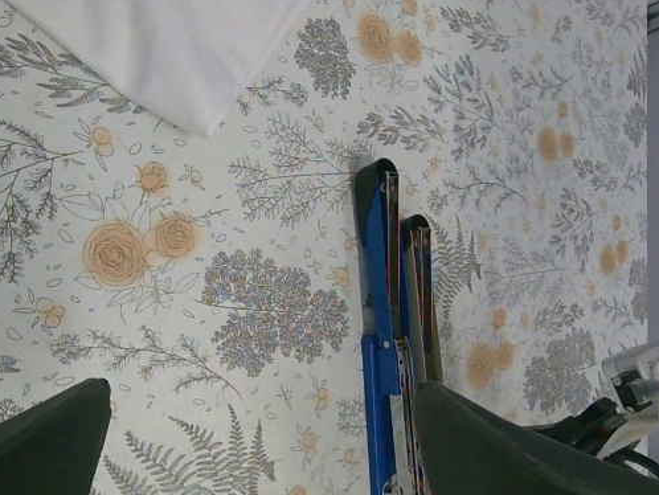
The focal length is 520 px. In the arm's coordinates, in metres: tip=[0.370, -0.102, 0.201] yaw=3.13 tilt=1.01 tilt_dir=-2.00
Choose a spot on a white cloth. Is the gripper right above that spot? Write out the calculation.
White cloth: pixel (181, 56)
Where the gripper would land: (90, 356)
Offset right in the picture ≈ 0.044 m
Offset up in the picture ≈ 0.181 m
Picture right, in the arm's axes = (cos(yaw), sin(yaw)) = (cos(3.13), sin(3.13)) = (-1.000, 0.012)
Picture up, in the arm's axes = (-sin(yaw), cos(yaw)) = (-0.012, -1.000)
Move = offset right × picture right + offset up × picture up = 0.044 × (-1.000, 0.012) + 0.181 × (-0.012, -1.000) = (-0.046, -0.180) m
Target = tip + move = (0.370, -0.102) + (-0.046, -0.180) = (0.324, -0.282) m
Distance to move = √((-0.046)² + (-0.180)²) = 0.186 m
Lined up (within 0.02 m)? 0.186 ≥ 0.02, so no
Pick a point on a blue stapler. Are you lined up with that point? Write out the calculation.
Blue stapler: pixel (402, 347)
Where the gripper would land: (90, 356)
Offset right in the picture ≈ 0.235 m
Offset up in the picture ≈ 0.002 m
Picture right, in the arm's axes = (cos(yaw), sin(yaw)) = (cos(3.13), sin(3.13)) = (-1.000, 0.012)
Picture up, in the arm's axes = (-sin(yaw), cos(yaw)) = (-0.012, -1.000)
Move = offset right × picture right + offset up × picture up = 0.235 × (-1.000, 0.012) + 0.002 × (-0.012, -1.000) = (-0.235, 0.001) m
Target = tip + move = (0.370, -0.102) + (-0.235, 0.001) = (0.135, -0.101) m
Distance to move = √((-0.235)² + 0.001²) = 0.235 m
Lined up (within 0.02 m)? 0.235 ≥ 0.02, so no
